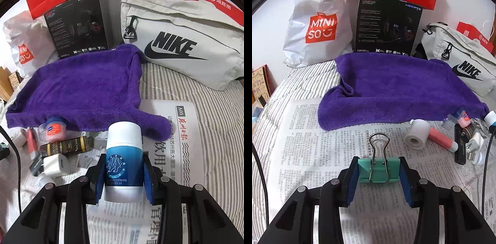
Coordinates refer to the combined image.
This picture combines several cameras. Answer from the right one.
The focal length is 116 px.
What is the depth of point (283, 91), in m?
0.200
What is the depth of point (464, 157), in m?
0.142
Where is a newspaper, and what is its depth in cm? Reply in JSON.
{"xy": [320, 142], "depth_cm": 14.1}
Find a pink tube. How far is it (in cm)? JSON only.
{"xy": [442, 140], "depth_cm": 15.5}
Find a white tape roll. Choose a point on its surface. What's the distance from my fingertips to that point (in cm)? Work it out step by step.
Where the fingertips would meet: at (378, 160), depth ≈ 13.1 cm
White tape roll: at (416, 133), depth ≈ 13.8 cm
Forward = object depth − fingertip depth = 13.8 − 13.1 = 0.7 cm
Right of the fingertips ≈ 4.6 cm
Down from the fingertips ≈ -3.0 cm
Straight-line distance = √(forward² + right² + down²) = √(0.7² + 4.6² + (-3.0)²) = 5.5 cm
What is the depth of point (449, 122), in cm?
17.5
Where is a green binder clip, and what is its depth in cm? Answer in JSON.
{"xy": [378, 171], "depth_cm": 10.7}
